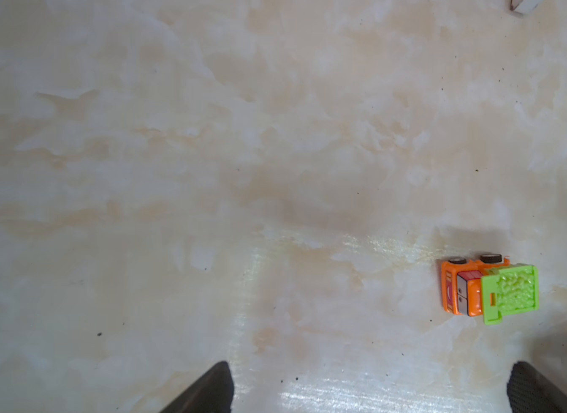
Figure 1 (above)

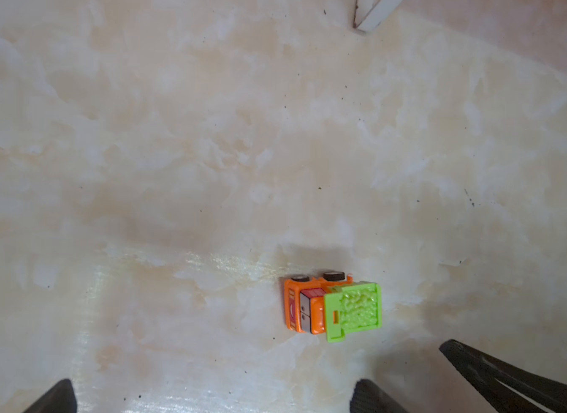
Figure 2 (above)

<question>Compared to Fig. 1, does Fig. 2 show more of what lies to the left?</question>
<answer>No</answer>
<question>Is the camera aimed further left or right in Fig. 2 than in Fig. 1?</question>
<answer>Right</answer>
